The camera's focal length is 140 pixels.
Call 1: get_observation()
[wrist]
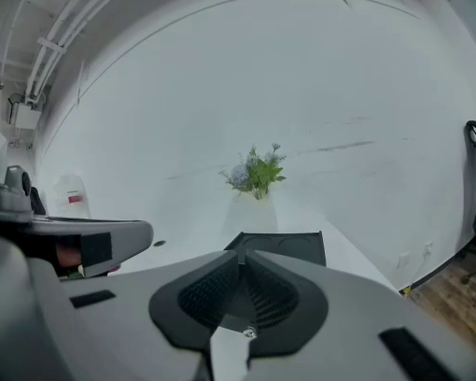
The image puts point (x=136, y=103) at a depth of 25 inches.
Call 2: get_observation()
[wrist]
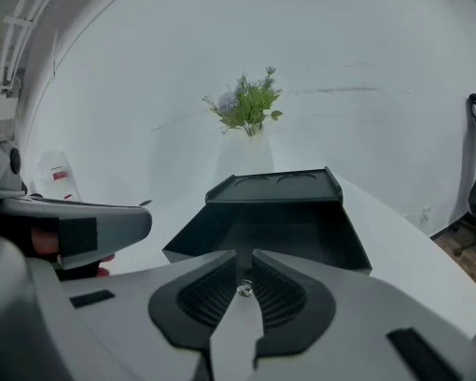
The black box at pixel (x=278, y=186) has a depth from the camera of 10 inches.
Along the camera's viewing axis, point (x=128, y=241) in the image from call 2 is 3 inches out.
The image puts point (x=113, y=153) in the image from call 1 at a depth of 28 inches.
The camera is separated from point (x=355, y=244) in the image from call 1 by 20 inches.
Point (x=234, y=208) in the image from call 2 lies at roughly 10 inches from the camera.
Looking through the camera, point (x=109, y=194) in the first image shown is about 30 inches away.
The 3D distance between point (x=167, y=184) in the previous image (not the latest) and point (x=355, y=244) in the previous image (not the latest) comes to 36 inches.
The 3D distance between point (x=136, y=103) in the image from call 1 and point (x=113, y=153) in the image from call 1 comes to 14 inches.
